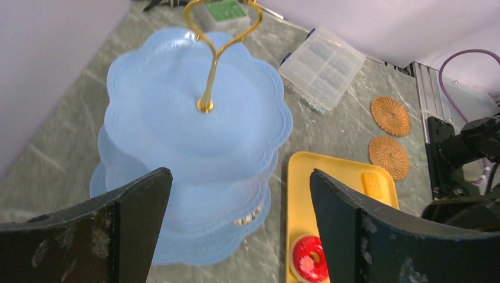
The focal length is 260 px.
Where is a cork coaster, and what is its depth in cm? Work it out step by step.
Location: (388, 154)
Opposite edges: (370, 142), (409, 170)
Size in the image = √((409 − 370)² + (170 − 142)²) = 48 px
Real size ≈ 10.0 cm
Distance from the camera = focal length × real size ÷ size in the image = 260 × 10.0 ÷ 48 = 54.2 cm
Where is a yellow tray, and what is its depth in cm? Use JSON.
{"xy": [346, 170], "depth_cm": 48.3}
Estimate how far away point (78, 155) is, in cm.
37.0
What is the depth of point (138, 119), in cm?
19.5
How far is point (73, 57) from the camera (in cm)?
40.3
